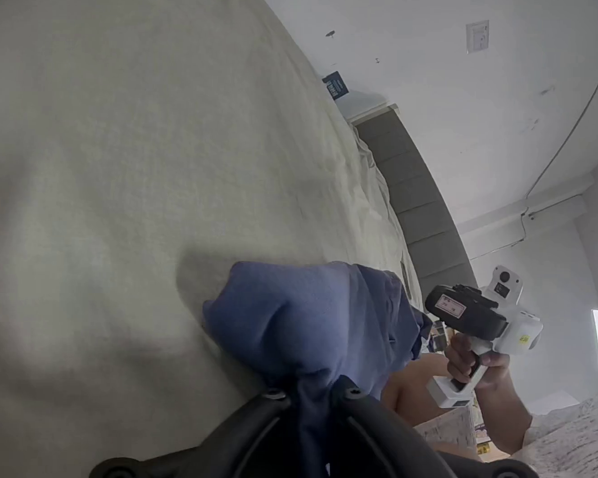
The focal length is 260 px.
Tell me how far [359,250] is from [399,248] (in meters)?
0.664

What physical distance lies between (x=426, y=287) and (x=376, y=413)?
1091mm

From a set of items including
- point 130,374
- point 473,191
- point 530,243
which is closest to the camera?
point 130,374

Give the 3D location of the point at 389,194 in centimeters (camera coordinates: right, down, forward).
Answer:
(43.6, -22.5, 119.2)

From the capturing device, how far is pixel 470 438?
33.8 cm

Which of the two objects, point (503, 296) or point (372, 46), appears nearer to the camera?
point (503, 296)

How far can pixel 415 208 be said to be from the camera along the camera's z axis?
111.8cm

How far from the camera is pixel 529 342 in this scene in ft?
0.795

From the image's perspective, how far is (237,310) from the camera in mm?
95

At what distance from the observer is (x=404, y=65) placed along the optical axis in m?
1.120

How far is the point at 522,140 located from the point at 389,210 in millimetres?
2271

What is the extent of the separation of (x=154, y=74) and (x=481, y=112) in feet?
7.318

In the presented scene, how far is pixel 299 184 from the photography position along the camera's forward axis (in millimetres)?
250

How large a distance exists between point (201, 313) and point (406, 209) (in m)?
1.185

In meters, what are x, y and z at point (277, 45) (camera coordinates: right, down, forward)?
(-0.049, -0.401, 0.437)

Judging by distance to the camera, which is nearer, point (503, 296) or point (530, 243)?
point (503, 296)

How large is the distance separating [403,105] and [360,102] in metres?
0.316

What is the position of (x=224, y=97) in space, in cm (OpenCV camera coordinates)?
(-5.5, -10.5, 16.8)

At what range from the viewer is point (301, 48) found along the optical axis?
96.5 centimetres

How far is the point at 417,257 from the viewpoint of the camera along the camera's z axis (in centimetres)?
106.1

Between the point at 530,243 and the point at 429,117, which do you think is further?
the point at 530,243

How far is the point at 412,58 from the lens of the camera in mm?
1073

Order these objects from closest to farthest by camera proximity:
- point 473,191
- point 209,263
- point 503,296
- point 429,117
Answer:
point 209,263, point 503,296, point 429,117, point 473,191
